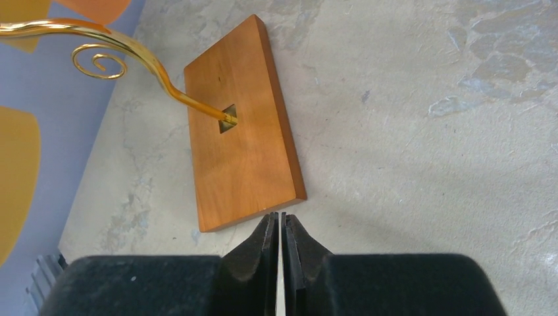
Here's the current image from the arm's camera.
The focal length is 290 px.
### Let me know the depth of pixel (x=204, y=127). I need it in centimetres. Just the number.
32.1

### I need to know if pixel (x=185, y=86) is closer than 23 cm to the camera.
no

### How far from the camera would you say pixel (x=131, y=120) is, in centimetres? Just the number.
46.1

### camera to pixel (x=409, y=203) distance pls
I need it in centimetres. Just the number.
20.7

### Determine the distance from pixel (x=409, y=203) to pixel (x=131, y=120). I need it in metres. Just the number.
0.435

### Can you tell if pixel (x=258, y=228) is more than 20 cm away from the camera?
no

